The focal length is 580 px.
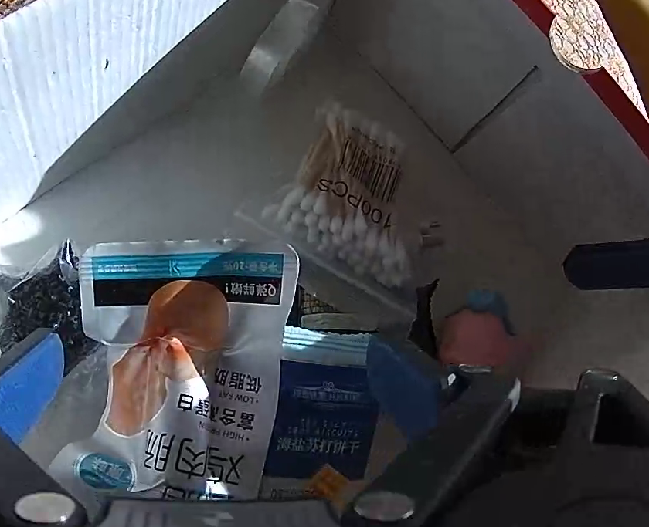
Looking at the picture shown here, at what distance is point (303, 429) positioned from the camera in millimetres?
201

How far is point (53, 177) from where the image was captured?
21.6cm

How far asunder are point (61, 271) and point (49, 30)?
9.0 cm

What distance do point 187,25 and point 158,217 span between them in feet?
0.271

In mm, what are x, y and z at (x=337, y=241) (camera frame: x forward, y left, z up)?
(223, -5, 8)

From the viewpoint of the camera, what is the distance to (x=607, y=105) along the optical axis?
216mm

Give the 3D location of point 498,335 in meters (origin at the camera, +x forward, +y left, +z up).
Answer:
(0.249, -0.078, -0.033)

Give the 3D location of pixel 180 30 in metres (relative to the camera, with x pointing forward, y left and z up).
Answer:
(0.199, 0.052, 0.087)

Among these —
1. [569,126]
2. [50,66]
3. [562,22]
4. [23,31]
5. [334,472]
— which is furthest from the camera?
[562,22]

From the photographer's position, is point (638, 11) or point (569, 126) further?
point (638, 11)

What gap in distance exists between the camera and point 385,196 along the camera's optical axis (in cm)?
23.7

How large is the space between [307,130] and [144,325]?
5.36 inches

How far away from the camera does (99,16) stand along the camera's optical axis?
15.5cm

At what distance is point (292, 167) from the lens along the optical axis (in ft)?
0.878

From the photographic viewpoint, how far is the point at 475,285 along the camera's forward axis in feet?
0.934

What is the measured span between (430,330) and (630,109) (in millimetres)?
126

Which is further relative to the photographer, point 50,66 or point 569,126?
point 569,126

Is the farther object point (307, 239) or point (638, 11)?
point (638, 11)

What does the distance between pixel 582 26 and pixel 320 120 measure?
0.270 meters

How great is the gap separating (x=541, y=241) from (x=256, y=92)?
0.169 meters

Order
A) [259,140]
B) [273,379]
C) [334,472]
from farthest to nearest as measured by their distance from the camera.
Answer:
1. [259,140]
2. [334,472]
3. [273,379]

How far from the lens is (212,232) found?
245 millimetres

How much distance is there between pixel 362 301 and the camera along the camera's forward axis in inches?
8.86
